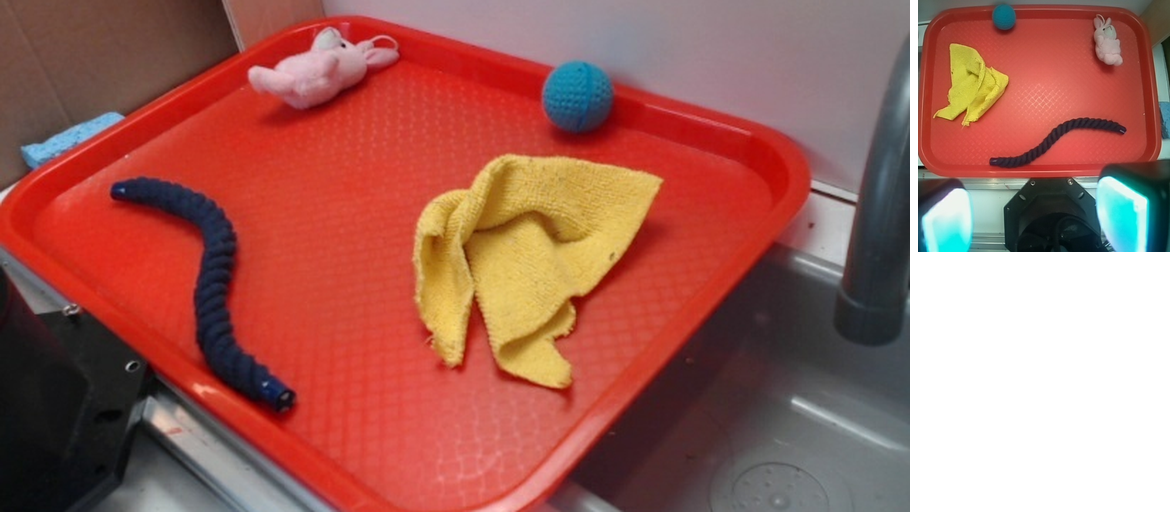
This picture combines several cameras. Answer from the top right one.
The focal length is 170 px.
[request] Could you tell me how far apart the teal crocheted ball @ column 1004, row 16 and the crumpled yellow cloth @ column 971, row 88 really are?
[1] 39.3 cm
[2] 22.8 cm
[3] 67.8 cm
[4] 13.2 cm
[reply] 4
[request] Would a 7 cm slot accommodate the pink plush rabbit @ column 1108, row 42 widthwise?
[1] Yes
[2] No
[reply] 1
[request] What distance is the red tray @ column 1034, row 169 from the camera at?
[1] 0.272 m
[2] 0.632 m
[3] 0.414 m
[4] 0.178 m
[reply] 1
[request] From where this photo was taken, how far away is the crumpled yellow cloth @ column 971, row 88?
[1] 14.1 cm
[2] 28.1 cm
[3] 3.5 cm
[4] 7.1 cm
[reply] 2
